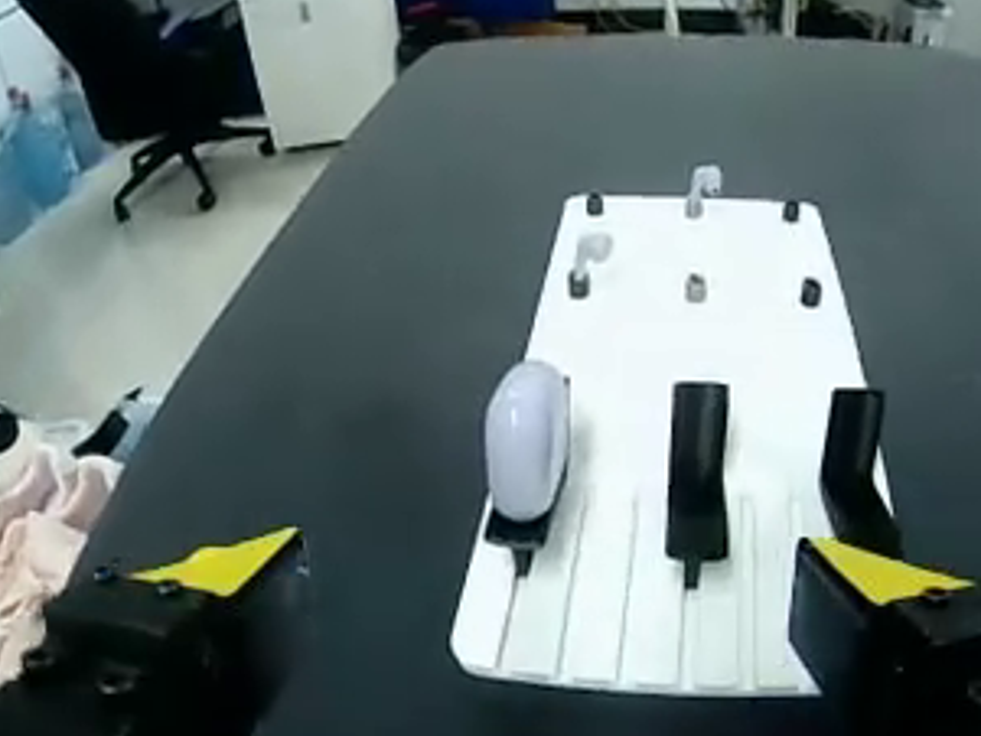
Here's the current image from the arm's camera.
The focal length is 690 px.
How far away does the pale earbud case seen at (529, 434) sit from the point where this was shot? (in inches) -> 8.7 in
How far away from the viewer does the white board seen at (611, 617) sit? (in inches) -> 8.5 in
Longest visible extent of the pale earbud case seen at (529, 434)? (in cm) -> 5.6 cm
